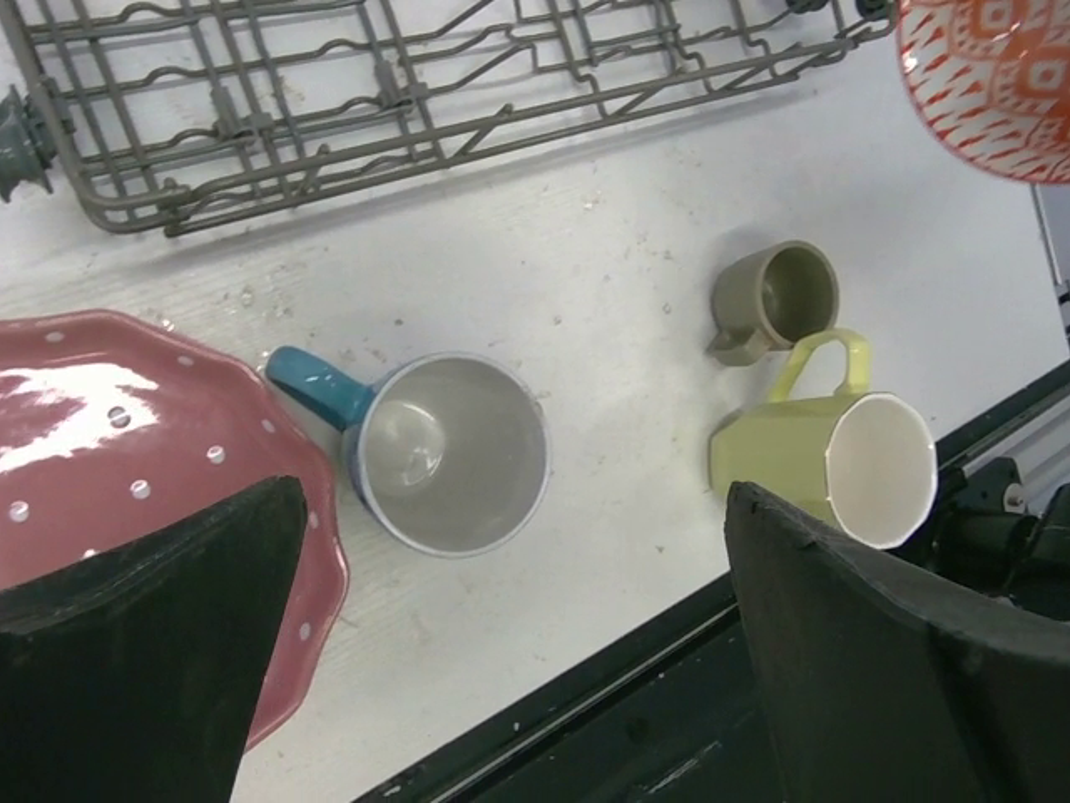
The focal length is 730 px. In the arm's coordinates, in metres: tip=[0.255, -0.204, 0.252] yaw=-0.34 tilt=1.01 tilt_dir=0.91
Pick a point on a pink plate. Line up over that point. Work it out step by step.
Pink plate: pixel (47, 434)
Where the gripper would land: (360, 470)
Offset right in the image ~ -0.109 m
Offset up in the image ~ 0.014 m
Image right, in the arm's axes = (cos(yaw), sin(yaw)) = (cos(-0.34), sin(-0.34)) = (0.943, -0.333)
Image up, in the arm's axes = (-sin(yaw), cos(yaw)) = (0.333, 0.943)
Move = offset right * image right + offset up * image up = -0.109 * (0.943, -0.333) + 0.014 * (0.333, 0.943) = (-0.098, 0.049) m
Target = tip + move = (0.255, -0.204) + (-0.098, 0.049) = (0.157, -0.155) m
Distance to move = sqrt((-0.098)**2 + 0.049**2) = 0.110 m
Lined up before moving (within 0.02 m)? 0.110 >= 0.02, so no
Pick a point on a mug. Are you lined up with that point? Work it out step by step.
Mug: pixel (445, 427)
Where the gripper would land: (360, 470)
Offset right in the image ~ 0.065 m
Offset up in the image ~ 0.020 m
Image right, in the arm's axes = (cos(yaw), sin(yaw)) = (cos(-0.34), sin(-0.34)) = (0.943, -0.333)
Image up, in the arm's axes = (-sin(yaw), cos(yaw)) = (0.333, 0.943)
Move = offset right * image right + offset up * image up = 0.065 * (0.943, -0.333) + 0.020 * (0.333, 0.943) = (0.068, -0.003) m
Target = tip + move = (0.255, -0.204) + (0.068, -0.003) = (0.323, -0.207) m
Distance to move = sqrt(0.068**2 + (-0.003)**2) = 0.068 m
Lined up (within 0.02 m)? 0.068 >= 0.02, so no
